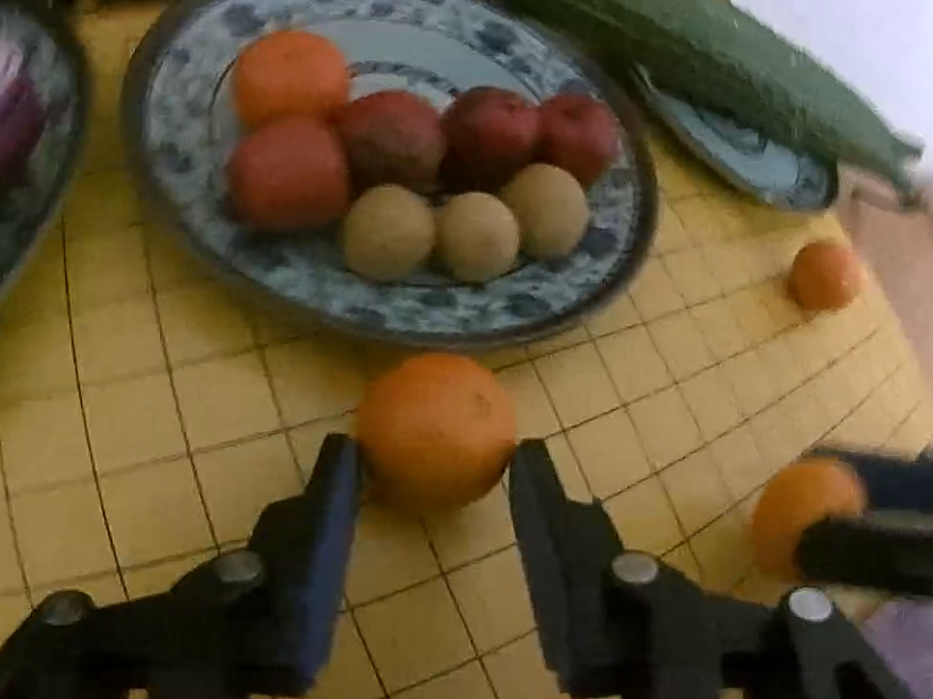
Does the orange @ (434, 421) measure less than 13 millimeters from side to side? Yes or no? No.
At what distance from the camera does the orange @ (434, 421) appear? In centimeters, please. About 11 centimeters from the camera.
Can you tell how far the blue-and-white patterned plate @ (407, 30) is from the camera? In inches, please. The camera is 8 inches from the blue-and-white patterned plate @ (407, 30).
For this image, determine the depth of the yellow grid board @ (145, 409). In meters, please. 0.13 meters.
